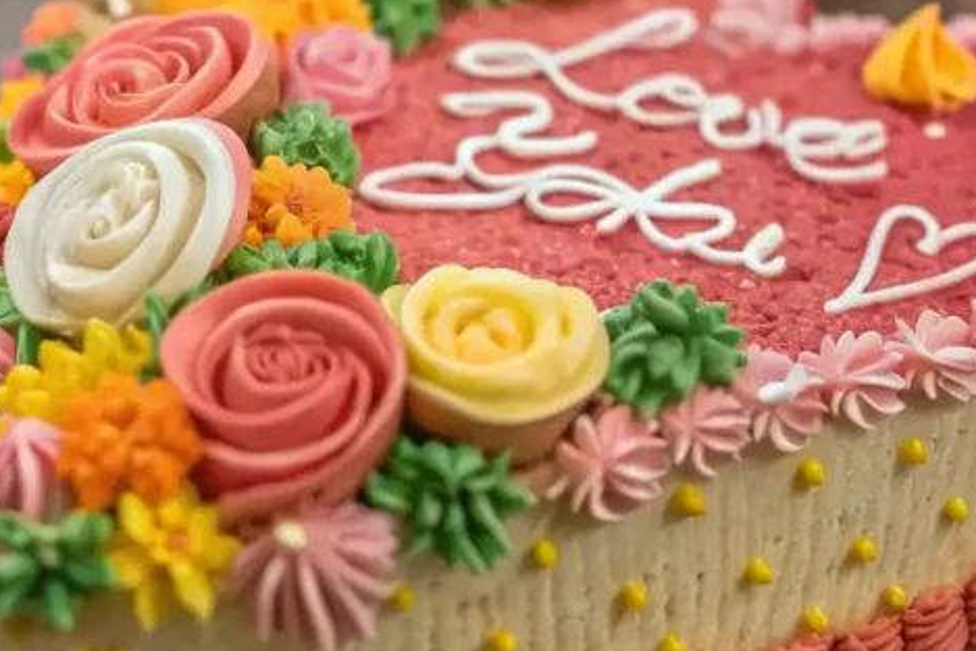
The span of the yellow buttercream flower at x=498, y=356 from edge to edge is 3.7 centimetres.
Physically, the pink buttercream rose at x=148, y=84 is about 5.0 centimetres in length.
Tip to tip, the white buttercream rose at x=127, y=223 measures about 4.7 centimetres.
